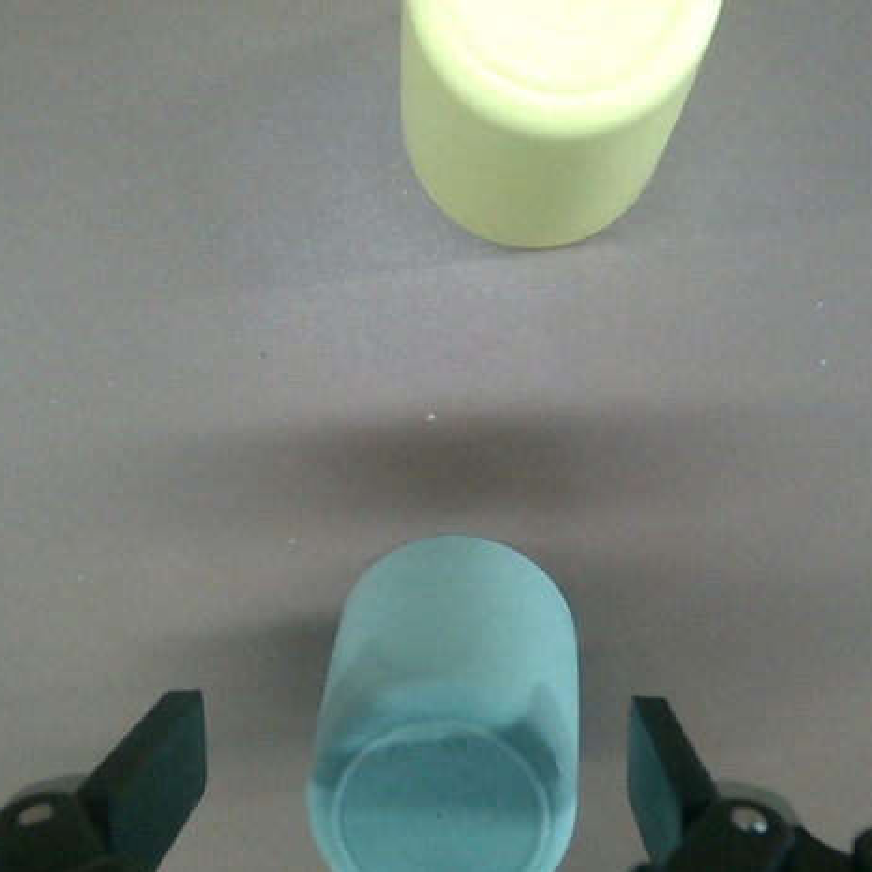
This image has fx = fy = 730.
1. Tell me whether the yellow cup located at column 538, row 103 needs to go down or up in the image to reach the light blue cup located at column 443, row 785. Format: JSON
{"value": "down"}
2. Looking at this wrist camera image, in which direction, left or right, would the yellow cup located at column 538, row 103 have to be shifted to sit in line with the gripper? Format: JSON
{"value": "left"}
